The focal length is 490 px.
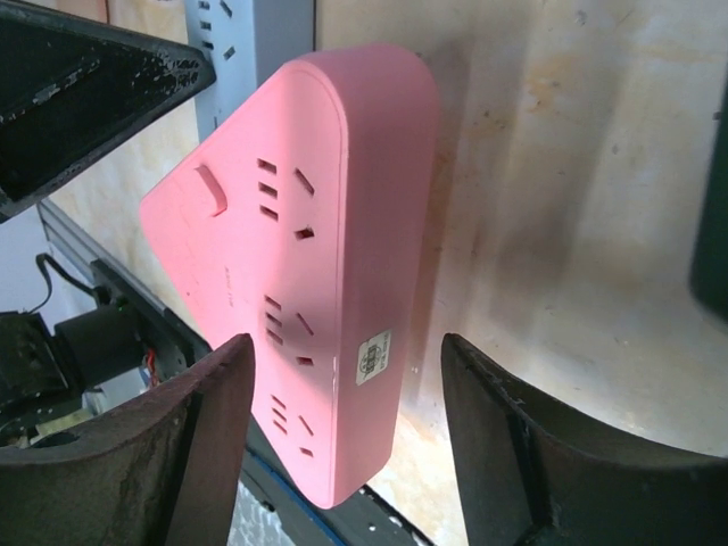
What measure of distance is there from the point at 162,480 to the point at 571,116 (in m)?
0.117

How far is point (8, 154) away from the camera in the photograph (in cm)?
15.5

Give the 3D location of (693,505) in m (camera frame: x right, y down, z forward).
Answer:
(0.030, 0.021, 0.044)

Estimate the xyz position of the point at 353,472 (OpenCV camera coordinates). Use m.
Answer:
(-0.004, 0.067, 0.164)

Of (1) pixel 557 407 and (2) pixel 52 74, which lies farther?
(2) pixel 52 74

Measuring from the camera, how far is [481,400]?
10.3 centimetres

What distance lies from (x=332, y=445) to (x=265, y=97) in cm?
10.2

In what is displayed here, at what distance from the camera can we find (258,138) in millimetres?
121

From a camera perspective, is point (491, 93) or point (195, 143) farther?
point (195, 143)

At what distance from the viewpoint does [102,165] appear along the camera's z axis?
0.389 meters

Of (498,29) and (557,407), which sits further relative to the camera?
(498,29)

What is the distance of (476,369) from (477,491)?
0.026 meters

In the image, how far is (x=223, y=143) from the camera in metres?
0.133

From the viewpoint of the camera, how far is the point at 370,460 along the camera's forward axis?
0.169 meters

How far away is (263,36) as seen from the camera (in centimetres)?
15.4

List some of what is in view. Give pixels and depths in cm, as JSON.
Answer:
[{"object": "pink socket block", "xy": [323, 228], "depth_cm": 11.7}]

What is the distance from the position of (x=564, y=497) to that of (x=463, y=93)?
11.0 cm

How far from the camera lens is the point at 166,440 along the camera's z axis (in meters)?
0.079
